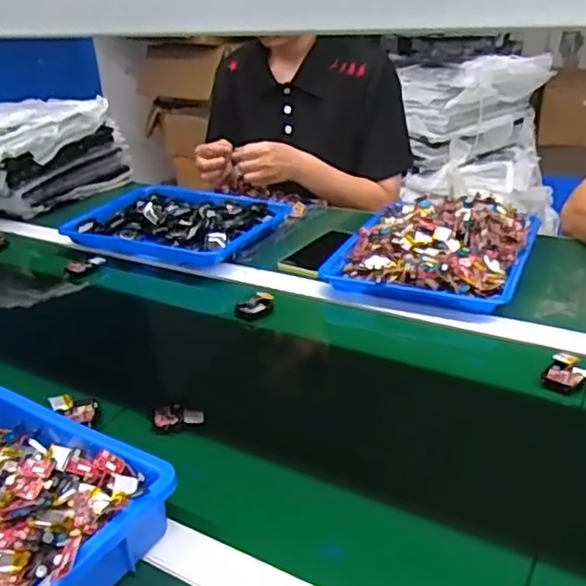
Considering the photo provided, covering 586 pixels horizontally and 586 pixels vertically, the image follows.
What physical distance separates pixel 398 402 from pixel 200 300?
0.539 m

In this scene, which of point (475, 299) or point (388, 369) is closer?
point (475, 299)

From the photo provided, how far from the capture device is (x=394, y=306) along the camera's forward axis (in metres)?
0.786

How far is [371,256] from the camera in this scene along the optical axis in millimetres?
837

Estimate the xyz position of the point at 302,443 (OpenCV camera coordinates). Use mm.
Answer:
(20, 309, 1261)

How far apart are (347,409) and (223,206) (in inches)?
20.46

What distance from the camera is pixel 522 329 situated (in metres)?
0.733

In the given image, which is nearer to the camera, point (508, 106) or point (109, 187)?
point (109, 187)

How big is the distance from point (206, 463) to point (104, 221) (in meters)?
0.539

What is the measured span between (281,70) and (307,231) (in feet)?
1.059

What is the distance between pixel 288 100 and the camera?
3.840 ft

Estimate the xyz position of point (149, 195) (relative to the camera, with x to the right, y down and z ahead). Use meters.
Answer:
(-0.252, -0.169, 1.100)

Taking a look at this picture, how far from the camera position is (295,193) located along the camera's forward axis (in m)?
1.134

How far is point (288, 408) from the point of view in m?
1.269

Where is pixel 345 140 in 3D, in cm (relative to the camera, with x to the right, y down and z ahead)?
(9.5, -27.5, 116.1)

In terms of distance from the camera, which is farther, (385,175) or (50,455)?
(385,175)

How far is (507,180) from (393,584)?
1163 mm

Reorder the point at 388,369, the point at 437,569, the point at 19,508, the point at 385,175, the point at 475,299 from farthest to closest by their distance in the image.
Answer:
the point at 388,369
the point at 385,175
the point at 475,299
the point at 437,569
the point at 19,508

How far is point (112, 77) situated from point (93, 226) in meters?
1.517

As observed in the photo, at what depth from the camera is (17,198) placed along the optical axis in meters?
1.104

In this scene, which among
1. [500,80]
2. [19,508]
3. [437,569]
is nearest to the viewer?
[19,508]

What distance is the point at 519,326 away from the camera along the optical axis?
2.409 feet

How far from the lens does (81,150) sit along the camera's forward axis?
3.899 feet
